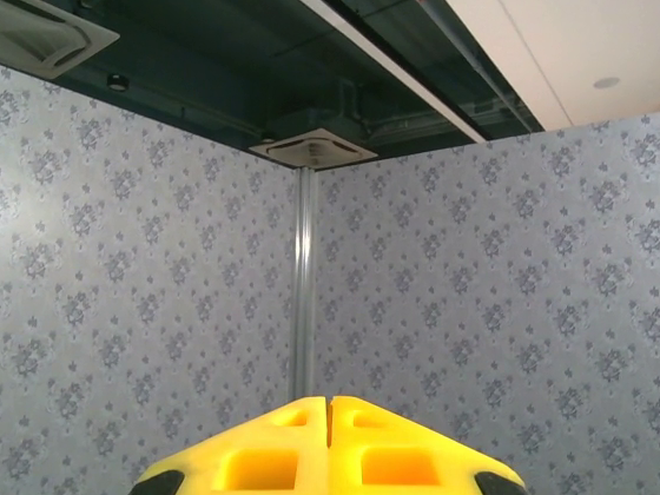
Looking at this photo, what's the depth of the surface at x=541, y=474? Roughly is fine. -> 74 cm
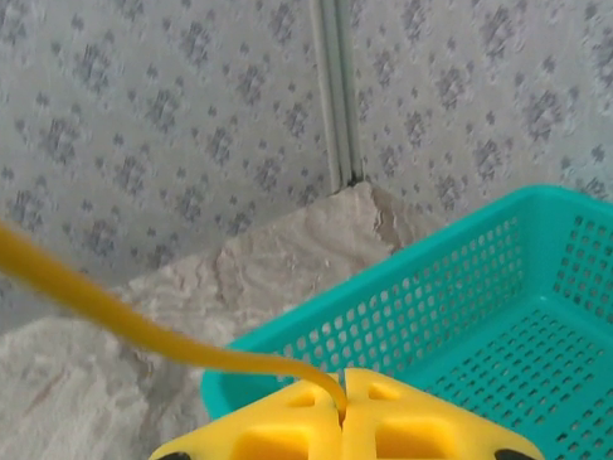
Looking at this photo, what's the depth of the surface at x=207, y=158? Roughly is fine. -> 64 cm
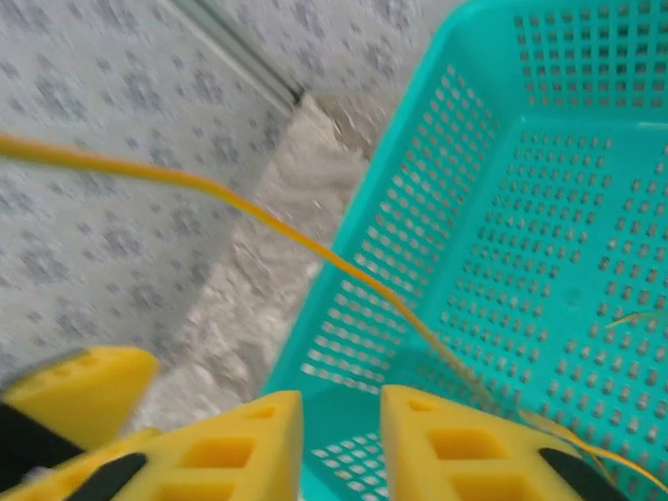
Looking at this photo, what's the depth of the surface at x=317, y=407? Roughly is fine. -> 29 cm
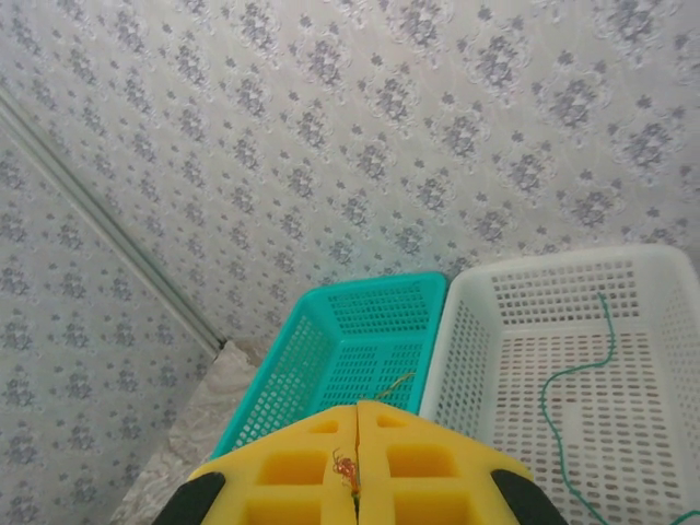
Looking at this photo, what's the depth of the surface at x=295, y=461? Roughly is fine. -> 7 cm
